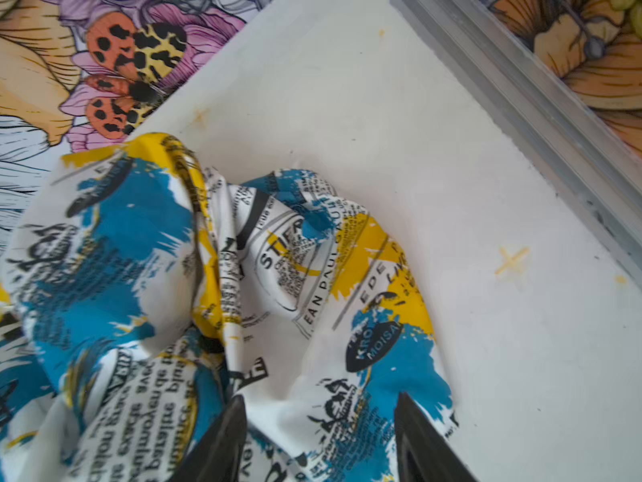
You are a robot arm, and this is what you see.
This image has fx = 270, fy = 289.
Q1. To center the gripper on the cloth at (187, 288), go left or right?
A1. left

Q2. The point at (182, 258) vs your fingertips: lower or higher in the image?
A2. higher

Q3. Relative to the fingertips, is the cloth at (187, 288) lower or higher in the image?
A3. higher

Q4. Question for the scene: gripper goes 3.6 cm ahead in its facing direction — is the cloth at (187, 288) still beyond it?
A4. yep

